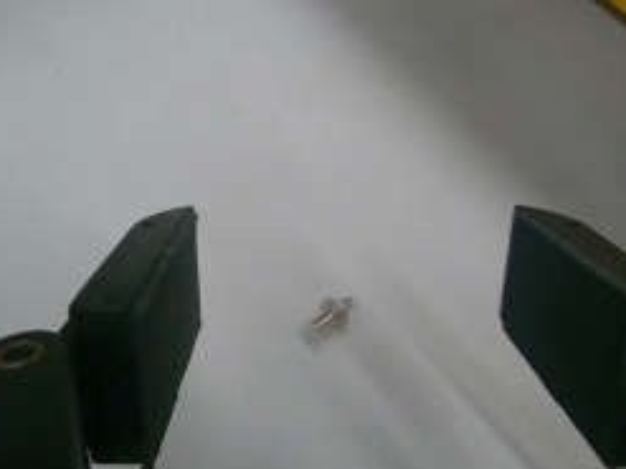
Query: Could you check which is nearer to the camera, the small metal screw located at (330, 313) or point (622, 259)?
1. the small metal screw located at (330, 313) 2. point (622, 259)
Result: 2
Query: closer to camera: point (117, 280) or point (287, 168)?
1. point (117, 280) 2. point (287, 168)
Result: 1
Query: What's the camera depth reading for point (272, 3)?
1. 0.444 m 2. 2.083 m 3. 0.961 m 4. 0.205 m
Result: 4
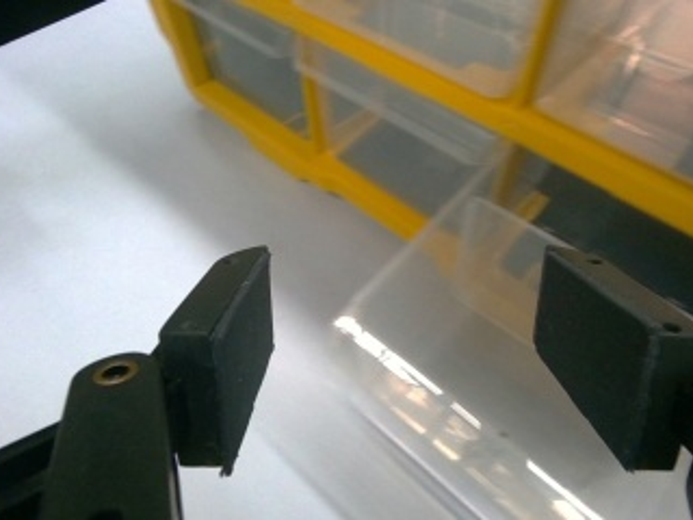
Query: Could you check which is nearer to the camera, point (89, 315) or point (689, 139)?
1. point (89, 315) 2. point (689, 139)
Result: 2
Query: closer to camera: point (655, 414) or point (282, 365)?
1. point (282, 365) 2. point (655, 414)
Result: 2
Query: What's the camera depth reading for point (232, 408)?
1. 0.042 m 2. 0.076 m
Result: 2
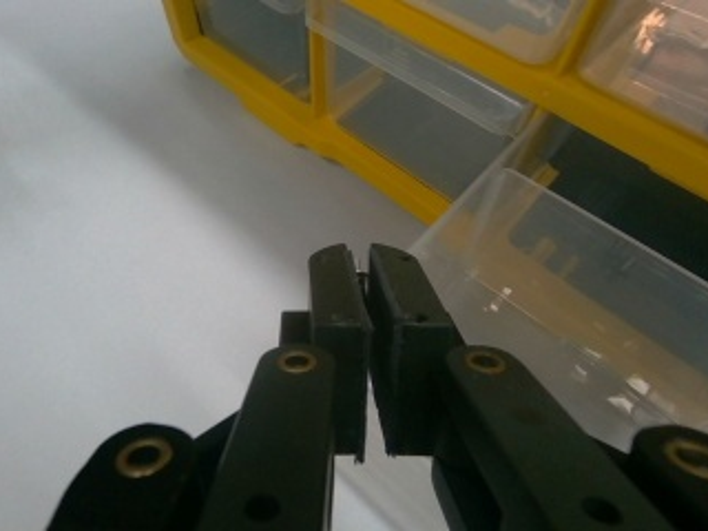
Query: Could you check which is nearer to the camera, point (501, 122) or point (253, 246)?
1. point (253, 246) 2. point (501, 122)
Result: 2
Query: closer to camera: point (383, 36) or point (341, 428)?
1. point (383, 36) 2. point (341, 428)
Result: 2
Query: What's the camera depth reading for point (65, 381)?
1. 0.227 m 2. 0.390 m
Result: 1
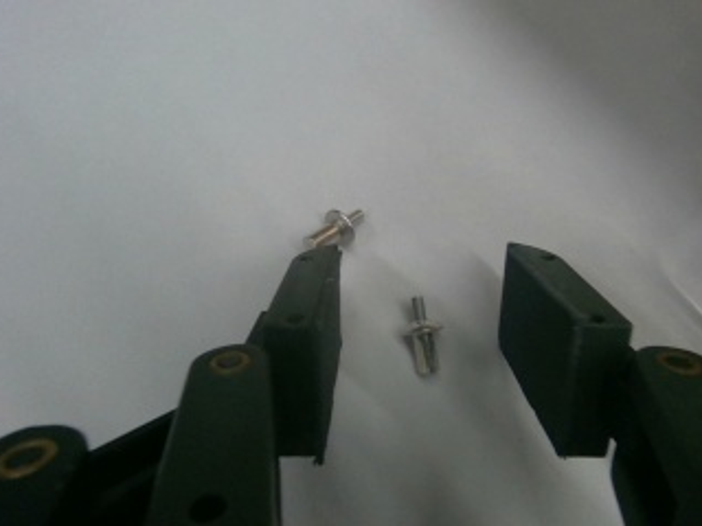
Query: What's the camera depth reading for the small metal stud located at (420, 334)?
1. 0.108 m 2. 0.029 m 3. 0.015 m 4. 0.056 m
Result: 1
